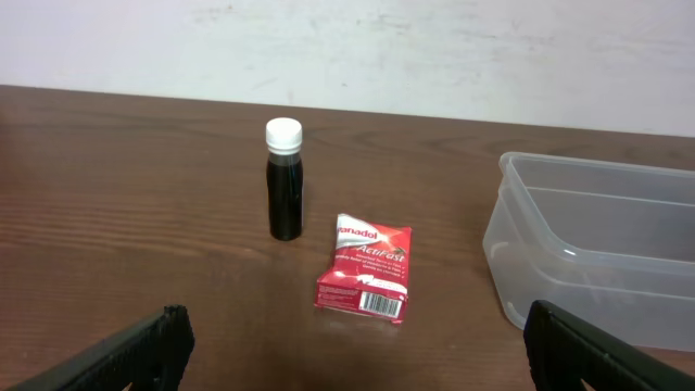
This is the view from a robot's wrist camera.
Q: To centre the container located at (590,239) in the photo, should the camera be panned right or left?
A: Right.
Q: To set a sponge in the opposite half of the image from the part of the container located at (590,239), should the robot put it in the right or left half?
A: Left.
